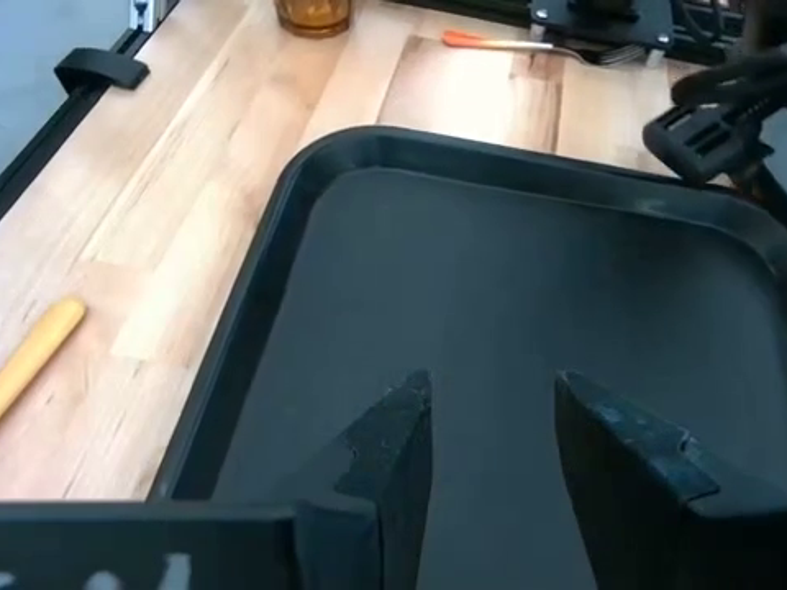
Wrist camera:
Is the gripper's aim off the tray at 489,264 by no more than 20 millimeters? nope
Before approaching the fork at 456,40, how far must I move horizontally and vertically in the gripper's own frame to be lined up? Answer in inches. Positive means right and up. (-0.2, 4.2)
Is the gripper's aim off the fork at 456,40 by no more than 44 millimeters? nope
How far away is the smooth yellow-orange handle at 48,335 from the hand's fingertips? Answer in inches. 11.2
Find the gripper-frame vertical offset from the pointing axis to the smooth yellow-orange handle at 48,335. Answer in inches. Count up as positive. -2.4
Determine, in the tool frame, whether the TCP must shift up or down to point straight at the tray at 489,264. down
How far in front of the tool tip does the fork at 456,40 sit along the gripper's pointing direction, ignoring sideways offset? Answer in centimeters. 41.9
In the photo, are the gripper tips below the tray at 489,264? yep
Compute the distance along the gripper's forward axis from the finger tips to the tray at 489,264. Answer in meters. 0.230
